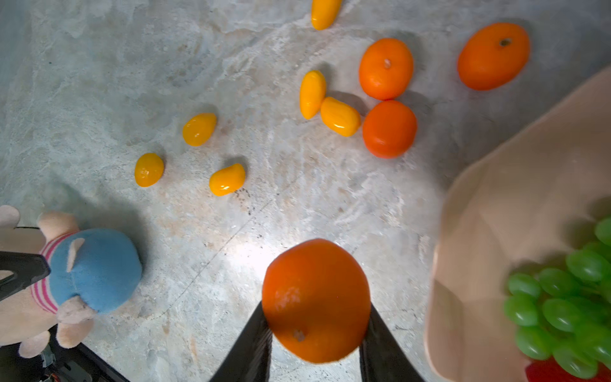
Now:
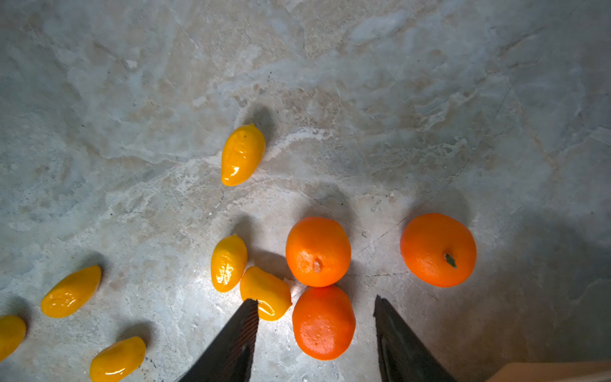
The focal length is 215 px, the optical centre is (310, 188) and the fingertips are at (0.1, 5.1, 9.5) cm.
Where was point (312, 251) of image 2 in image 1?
[382, 54]
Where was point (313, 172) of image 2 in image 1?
[380, 19]
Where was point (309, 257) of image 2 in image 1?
[380, 58]
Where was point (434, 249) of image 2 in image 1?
[487, 44]
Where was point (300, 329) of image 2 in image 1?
[369, 132]
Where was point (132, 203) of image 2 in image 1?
[240, 65]
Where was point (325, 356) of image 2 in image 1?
[391, 147]
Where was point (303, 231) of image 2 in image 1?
[375, 47]
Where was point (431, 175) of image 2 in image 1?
[485, 6]
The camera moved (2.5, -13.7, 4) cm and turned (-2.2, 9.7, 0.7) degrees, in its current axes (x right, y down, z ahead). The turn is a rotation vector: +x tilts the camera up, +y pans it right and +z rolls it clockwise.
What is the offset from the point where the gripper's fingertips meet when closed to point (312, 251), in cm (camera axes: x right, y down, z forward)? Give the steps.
In image 1: (382, 54)
Lens distortion: small, but non-square pixels can throw off triangulation
Estimated depth ~ 12.9 cm
Right of the camera ~ 0.1 cm
Down from the camera ~ 3.5 cm
From the fingertips = (right, down, depth) - fingertips = (0.1, 3.5, 12.9) - (0.1, 5.1, 9.5) = (0.0, -1.6, 3.4) cm
Between the fingers? no
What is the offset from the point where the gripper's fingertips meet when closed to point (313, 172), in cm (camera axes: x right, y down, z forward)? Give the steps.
In image 1: (380, 19)
Lens distortion: small, but non-square pixels can throw off triangulation
Estimated depth ~ 15.3 cm
Right of the camera = (x - centre x) * depth / focal length = (313 - 310) * 15.3 / 215 = 0.2 cm
Down from the camera = (y - centre y) * depth / focal length = (172 - 188) * 15.3 / 215 = -1.1 cm
From the fingertips = (right, down, depth) - fingertips = (0.2, -1.1, 15.3) - (0.1, 5.1, 9.5) = (0.1, -6.2, 5.8) cm
Between the fingers? no
